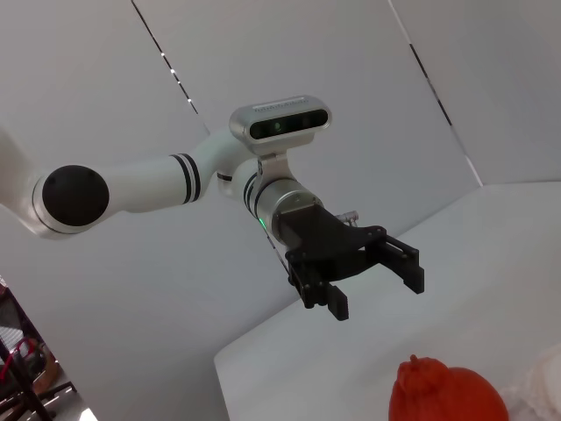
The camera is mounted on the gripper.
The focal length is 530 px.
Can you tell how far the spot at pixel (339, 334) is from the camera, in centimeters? 71.4cm
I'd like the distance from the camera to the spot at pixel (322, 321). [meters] 0.789m
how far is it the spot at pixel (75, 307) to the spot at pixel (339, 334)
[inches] 17.8in
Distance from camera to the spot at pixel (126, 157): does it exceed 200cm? No
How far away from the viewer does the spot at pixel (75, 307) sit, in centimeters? 88.4cm
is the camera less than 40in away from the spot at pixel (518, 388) Yes
